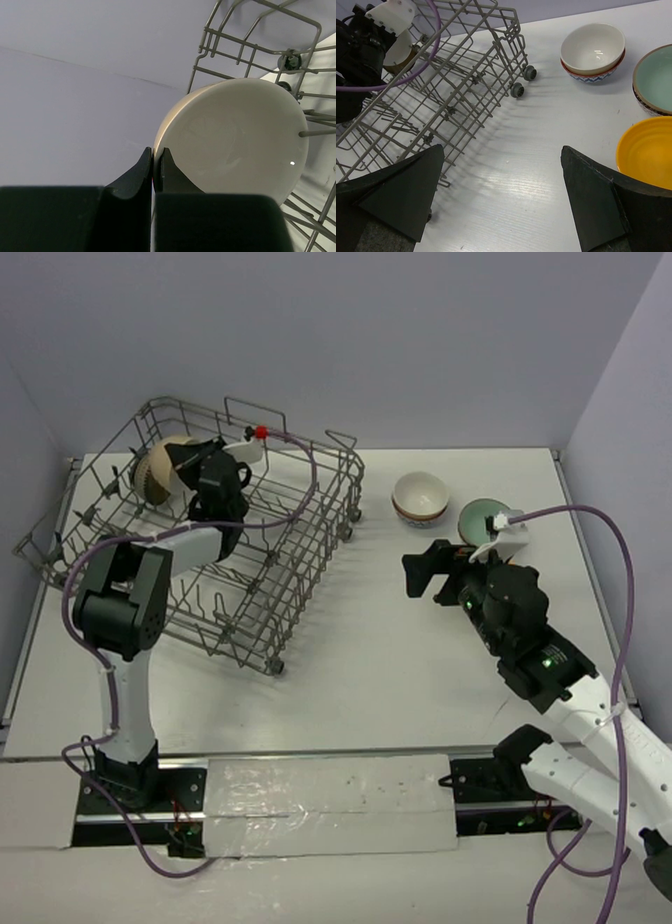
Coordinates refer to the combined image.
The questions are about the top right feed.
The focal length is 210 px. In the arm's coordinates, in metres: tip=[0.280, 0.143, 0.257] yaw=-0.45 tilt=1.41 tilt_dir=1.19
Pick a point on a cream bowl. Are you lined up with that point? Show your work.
Cream bowl: at (593, 47)
Where the gripper would land if lowered vertically: (560, 203)
Error right in the picture: about 0.110 m
Error up in the picture: about 0.293 m
Picture right, in the arm's axes = (cos(yaw), sin(yaw)) = (cos(-0.45), sin(-0.45)) = (0.900, -0.435)
Picture up, in the arm's axes = (-sin(yaw), cos(yaw)) = (0.435, 0.900)
Move = error right * picture right + error up * picture up = 0.110 * (0.900, -0.435) + 0.293 * (0.435, 0.900) = (0.226, 0.216) m
Goal = tip + move = (0.280, 0.143) + (0.226, 0.216) = (0.506, 0.359) m
Distance to move = sqrt(0.226^2 + 0.216^2) = 0.313 m
Lined up (within 0.02 m)? 0.313 >= 0.02, so no
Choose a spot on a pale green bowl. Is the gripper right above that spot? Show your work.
Pale green bowl: at (656, 78)
Where the gripper would land if lowered vertically: (560, 203)
Error right in the picture: about 0.187 m
Error up in the picture: about 0.176 m
Picture right, in the arm's axes = (cos(yaw), sin(yaw)) = (cos(-0.45), sin(-0.45)) = (0.900, -0.435)
Picture up, in the arm's axes = (-sin(yaw), cos(yaw)) = (0.435, 0.900)
Move = error right * picture right + error up * picture up = 0.187 * (0.900, -0.435) + 0.176 * (0.435, 0.900) = (0.245, 0.077) m
Goal = tip + move = (0.280, 0.143) + (0.245, 0.077) = (0.525, 0.220) m
Distance to move = sqrt(0.245^2 + 0.077^2) = 0.257 m
Lined up (within 0.02 m)? 0.257 >= 0.02, so no
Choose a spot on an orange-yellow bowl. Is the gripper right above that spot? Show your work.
Orange-yellow bowl: at (646, 153)
Where the gripper would land if lowered vertically: (560, 203)
Error right in the picture: about 0.140 m
Error up in the picture: about 0.055 m
Picture right, in the arm's axes = (cos(yaw), sin(yaw)) = (cos(-0.45), sin(-0.45)) = (0.900, -0.435)
Picture up, in the arm's axes = (-sin(yaw), cos(yaw)) = (0.435, 0.900)
Move = error right * picture right + error up * picture up = 0.140 * (0.900, -0.435) + 0.055 * (0.435, 0.900) = (0.150, -0.011) m
Goal = tip + move = (0.280, 0.143) + (0.150, -0.011) = (0.430, 0.132) m
Distance to move = sqrt(0.150^2 + (-0.011)^2) = 0.150 m
Lined up (within 0.02 m)? 0.150 >= 0.02, so no
